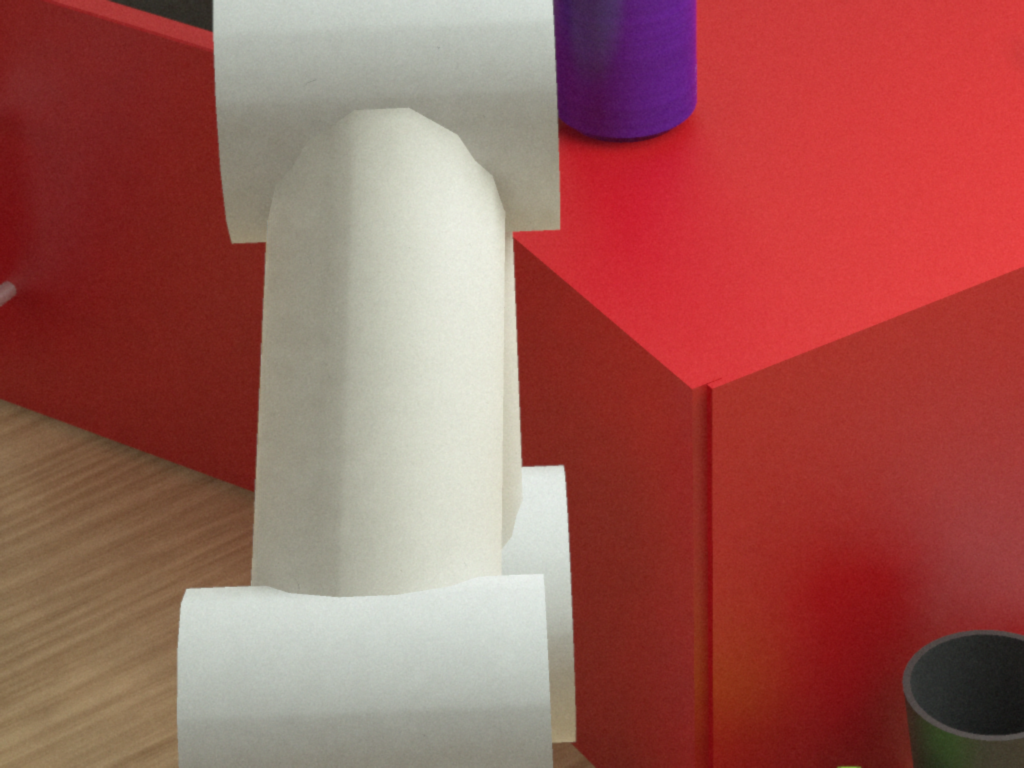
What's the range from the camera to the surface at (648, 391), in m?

1.47

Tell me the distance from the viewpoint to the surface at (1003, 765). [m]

1.52

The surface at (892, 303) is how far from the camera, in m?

1.48

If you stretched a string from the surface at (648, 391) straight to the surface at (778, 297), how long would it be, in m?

0.07

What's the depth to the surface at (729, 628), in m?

1.51

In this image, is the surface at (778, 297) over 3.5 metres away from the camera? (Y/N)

N

